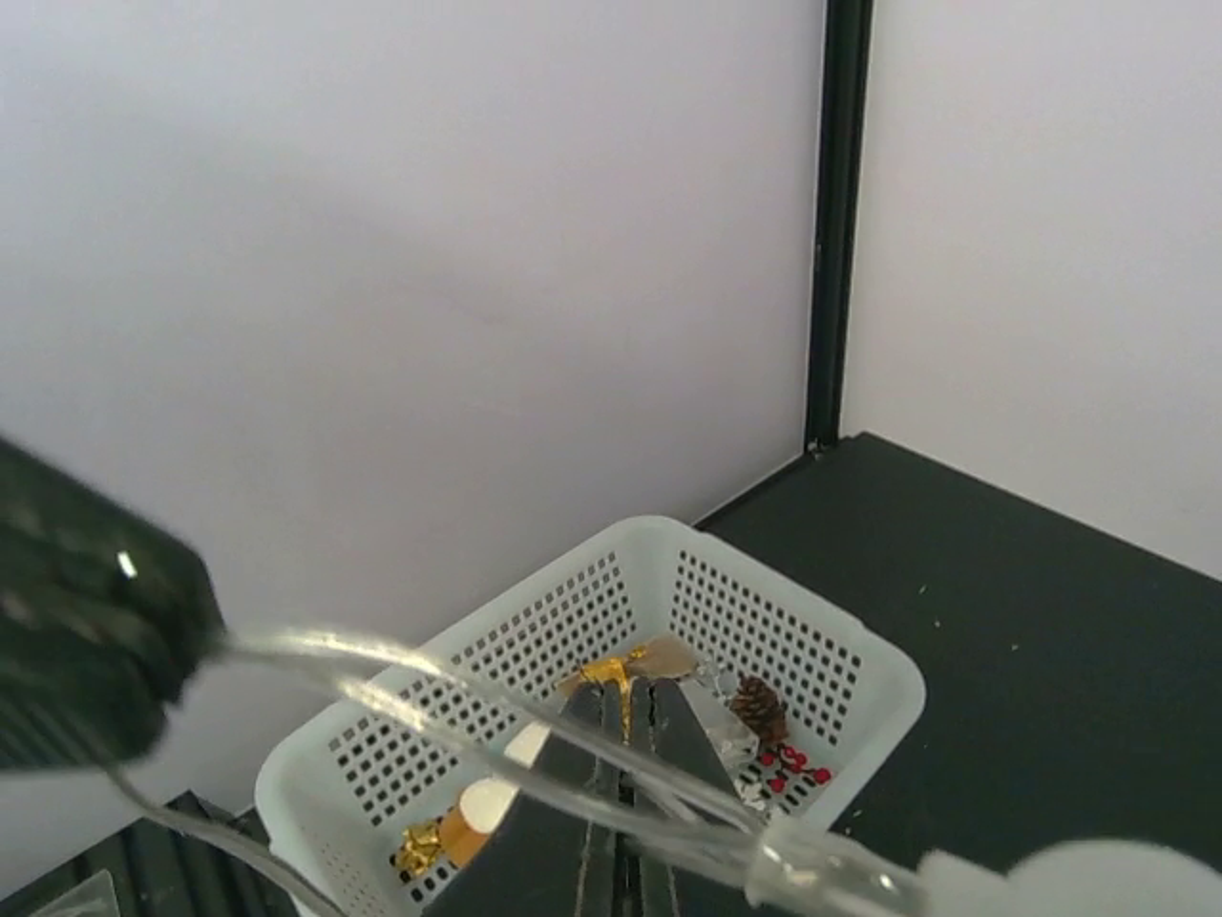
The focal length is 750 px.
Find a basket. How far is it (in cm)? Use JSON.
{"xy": [340, 788], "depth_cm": 48.1}
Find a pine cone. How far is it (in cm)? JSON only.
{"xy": [757, 705], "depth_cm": 52.2}
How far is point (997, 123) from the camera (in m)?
0.612
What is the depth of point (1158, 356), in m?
0.591
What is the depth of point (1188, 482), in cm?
61.2
